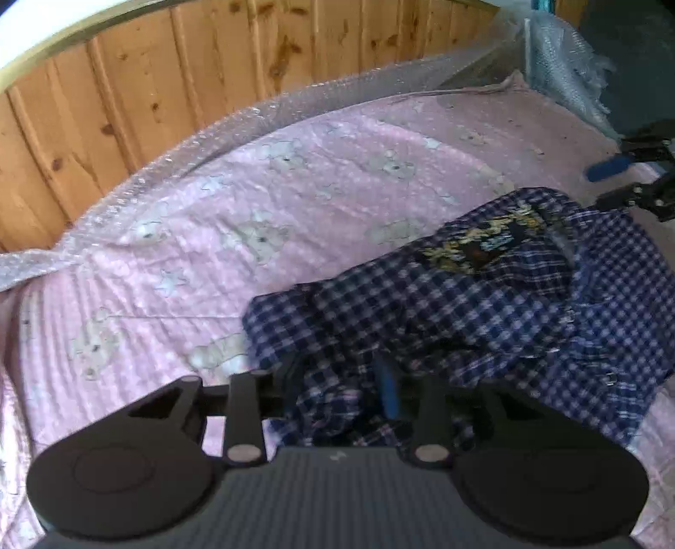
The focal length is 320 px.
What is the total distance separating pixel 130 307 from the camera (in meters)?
0.212

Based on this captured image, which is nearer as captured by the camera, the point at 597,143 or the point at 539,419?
the point at 539,419

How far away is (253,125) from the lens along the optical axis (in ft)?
1.069

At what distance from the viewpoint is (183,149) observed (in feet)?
0.946

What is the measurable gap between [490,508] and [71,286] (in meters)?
0.338

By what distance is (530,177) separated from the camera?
0.307 m

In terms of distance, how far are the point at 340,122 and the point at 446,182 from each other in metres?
0.164

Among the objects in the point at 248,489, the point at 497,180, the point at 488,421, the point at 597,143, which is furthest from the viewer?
the point at 597,143

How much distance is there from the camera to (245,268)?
23.1 cm

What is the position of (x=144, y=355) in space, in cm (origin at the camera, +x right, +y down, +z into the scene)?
(-13.4, 5.4, 18.8)

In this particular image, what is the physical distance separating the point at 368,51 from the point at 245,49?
7.47 inches

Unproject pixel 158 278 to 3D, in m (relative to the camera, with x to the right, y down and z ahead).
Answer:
(-0.143, 0.001, 0.228)

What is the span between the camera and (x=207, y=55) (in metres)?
0.245

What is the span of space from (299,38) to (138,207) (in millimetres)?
261

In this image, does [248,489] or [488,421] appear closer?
[248,489]

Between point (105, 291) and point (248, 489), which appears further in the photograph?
point (105, 291)

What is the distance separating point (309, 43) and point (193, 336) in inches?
13.58

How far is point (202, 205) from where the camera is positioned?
278 millimetres

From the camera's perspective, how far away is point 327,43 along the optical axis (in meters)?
0.326

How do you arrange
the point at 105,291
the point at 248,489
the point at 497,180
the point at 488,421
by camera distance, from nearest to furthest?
the point at 248,489, the point at 488,421, the point at 105,291, the point at 497,180

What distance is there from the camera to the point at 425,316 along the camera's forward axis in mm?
190

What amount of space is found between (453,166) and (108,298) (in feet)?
1.156

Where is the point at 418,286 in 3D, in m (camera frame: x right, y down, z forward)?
(0.051, 0.008, 0.198)
